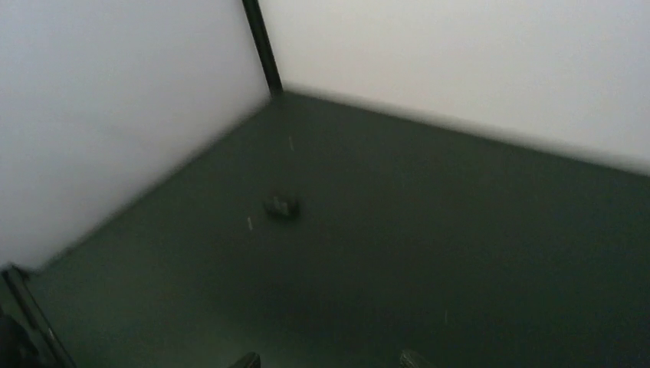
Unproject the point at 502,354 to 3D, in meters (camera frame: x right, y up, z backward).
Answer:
(0.206, -0.193, -0.374)

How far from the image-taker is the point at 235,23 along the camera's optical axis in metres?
0.823

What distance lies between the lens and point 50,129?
23.33 inches

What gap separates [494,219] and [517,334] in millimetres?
175

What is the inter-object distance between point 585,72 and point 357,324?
49.8 centimetres

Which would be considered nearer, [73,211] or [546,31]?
[546,31]

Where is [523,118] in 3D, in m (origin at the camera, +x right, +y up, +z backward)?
(0.363, 0.120, -0.592)

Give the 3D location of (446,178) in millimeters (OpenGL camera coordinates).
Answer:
(221, 12, -587)

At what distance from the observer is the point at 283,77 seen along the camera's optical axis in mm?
929

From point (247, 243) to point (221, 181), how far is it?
7.55 inches

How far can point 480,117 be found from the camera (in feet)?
2.101

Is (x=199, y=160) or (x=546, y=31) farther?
(x=199, y=160)

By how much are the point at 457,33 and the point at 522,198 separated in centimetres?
29.9

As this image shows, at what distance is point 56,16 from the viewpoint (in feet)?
1.801

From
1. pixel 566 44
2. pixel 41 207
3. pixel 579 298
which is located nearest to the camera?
pixel 579 298

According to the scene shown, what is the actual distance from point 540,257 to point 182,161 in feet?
2.432

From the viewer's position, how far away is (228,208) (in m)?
0.628

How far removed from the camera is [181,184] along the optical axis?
2.329 feet

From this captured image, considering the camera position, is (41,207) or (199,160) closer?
(41,207)

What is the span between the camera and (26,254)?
2.019ft

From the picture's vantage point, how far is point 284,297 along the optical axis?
1.560ft

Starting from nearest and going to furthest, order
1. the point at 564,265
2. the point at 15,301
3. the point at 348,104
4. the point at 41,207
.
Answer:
the point at 564,265
the point at 15,301
the point at 41,207
the point at 348,104
